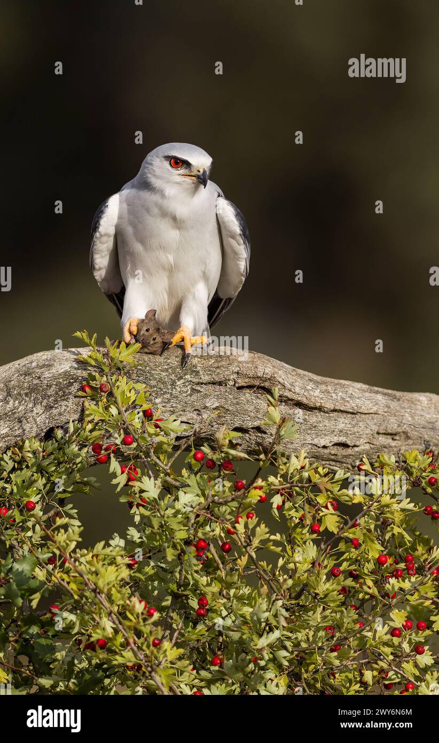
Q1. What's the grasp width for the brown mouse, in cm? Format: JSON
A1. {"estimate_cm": 3.4}

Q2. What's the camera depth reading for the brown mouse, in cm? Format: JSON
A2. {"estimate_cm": 91.8}

